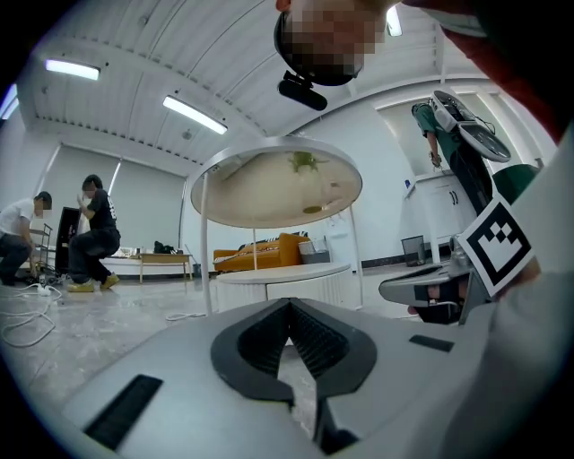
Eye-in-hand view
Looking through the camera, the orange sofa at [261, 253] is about one hundred sixty-nine centimetres away.
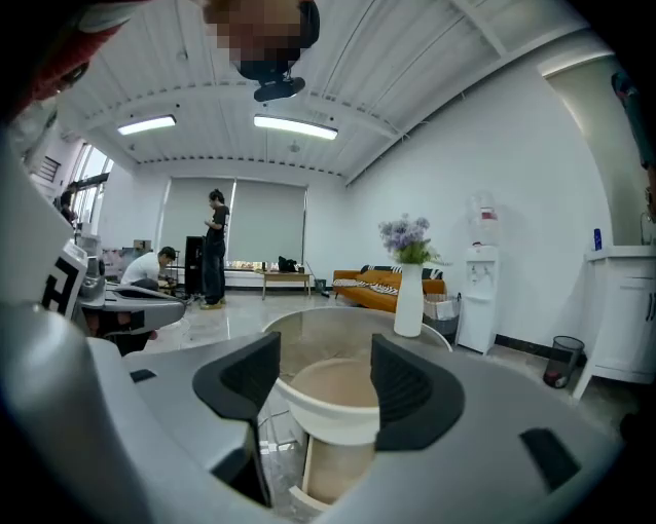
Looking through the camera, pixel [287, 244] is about three hundred forty-five centimetres away.
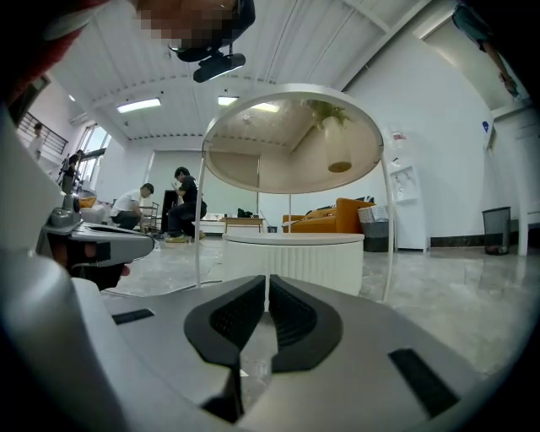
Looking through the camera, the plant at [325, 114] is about twenty centimetres away.
